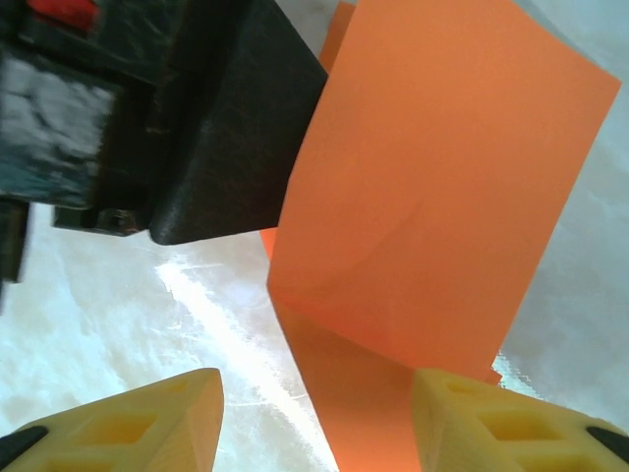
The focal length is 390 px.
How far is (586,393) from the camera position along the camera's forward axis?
5.15 inches

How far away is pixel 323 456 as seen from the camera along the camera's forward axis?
0.148 m

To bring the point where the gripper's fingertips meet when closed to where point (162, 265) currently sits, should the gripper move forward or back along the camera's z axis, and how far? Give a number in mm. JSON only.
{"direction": "forward", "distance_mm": 60}

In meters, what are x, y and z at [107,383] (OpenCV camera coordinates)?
(-0.087, 0.060, 0.161)

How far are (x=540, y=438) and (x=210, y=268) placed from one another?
0.118m

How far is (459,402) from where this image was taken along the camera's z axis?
2.80 inches

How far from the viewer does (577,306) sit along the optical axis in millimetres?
129

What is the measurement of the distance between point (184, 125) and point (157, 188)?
16 mm

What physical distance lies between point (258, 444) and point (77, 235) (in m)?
0.113

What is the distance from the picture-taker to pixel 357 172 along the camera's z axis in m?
0.093

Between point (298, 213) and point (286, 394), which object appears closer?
point (298, 213)

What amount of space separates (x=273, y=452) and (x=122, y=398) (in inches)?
3.78

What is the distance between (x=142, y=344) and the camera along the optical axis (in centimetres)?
15.7

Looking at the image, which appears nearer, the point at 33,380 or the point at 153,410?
the point at 153,410

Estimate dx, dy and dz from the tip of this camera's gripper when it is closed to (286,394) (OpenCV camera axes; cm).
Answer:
(-1.2, 2.4, 5.5)

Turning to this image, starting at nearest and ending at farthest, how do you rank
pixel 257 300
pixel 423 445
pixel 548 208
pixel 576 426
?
1. pixel 576 426
2. pixel 423 445
3. pixel 548 208
4. pixel 257 300

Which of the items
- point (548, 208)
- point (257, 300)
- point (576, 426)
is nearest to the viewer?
point (576, 426)

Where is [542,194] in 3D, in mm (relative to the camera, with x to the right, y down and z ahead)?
(73, -15, 122)

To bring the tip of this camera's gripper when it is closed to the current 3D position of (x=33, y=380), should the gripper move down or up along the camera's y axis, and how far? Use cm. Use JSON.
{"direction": "down", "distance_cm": 2.6}

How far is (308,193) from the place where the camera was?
91 millimetres

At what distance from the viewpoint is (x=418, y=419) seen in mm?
87

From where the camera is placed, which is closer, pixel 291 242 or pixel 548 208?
pixel 291 242

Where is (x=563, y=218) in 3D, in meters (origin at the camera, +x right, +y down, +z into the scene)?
(0.083, -0.007, 0.128)

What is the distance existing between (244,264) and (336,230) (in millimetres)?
62

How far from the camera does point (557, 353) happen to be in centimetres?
13.1

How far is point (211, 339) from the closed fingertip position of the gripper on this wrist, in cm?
7.2

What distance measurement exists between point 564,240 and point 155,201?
127 mm
